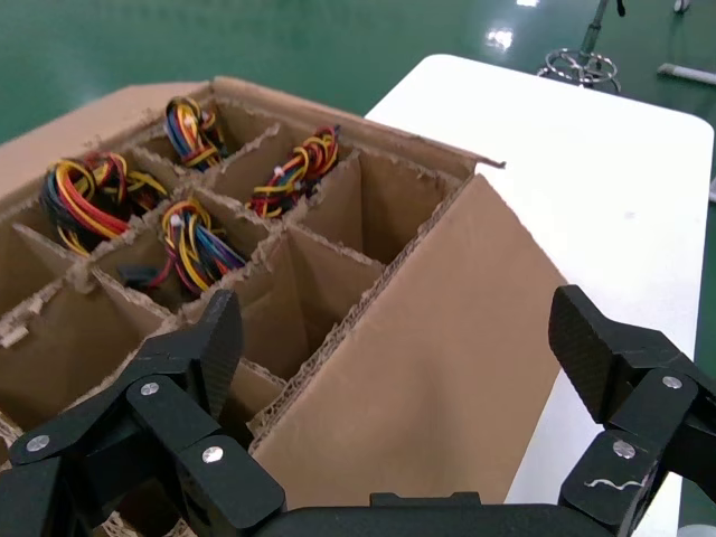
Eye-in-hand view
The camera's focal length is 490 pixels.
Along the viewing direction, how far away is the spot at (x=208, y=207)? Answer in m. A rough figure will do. About 0.35 meters.
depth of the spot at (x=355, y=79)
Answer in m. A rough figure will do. About 2.41 meters.
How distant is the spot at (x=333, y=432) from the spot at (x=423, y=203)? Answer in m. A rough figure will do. About 0.21 meters.
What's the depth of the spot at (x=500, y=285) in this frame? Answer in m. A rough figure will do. About 0.31 meters.
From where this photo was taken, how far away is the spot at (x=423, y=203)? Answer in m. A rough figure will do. About 0.38 meters.
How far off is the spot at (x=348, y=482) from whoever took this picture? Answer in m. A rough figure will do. About 0.23 meters.
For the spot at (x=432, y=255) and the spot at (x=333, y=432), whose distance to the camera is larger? The spot at (x=432, y=255).
